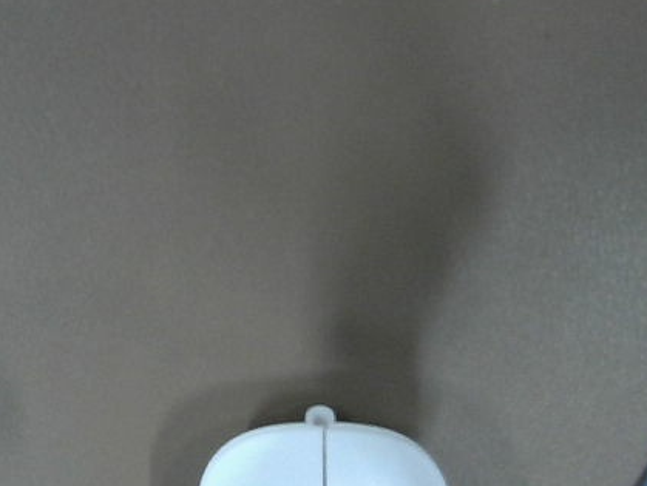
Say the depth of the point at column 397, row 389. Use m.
0.161
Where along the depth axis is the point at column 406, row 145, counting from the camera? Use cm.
12.5
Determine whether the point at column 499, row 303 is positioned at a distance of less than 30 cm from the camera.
yes
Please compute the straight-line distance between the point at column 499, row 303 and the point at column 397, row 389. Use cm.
3.1
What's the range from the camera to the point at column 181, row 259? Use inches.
5.4
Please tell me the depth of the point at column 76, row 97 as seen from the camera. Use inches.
4.7
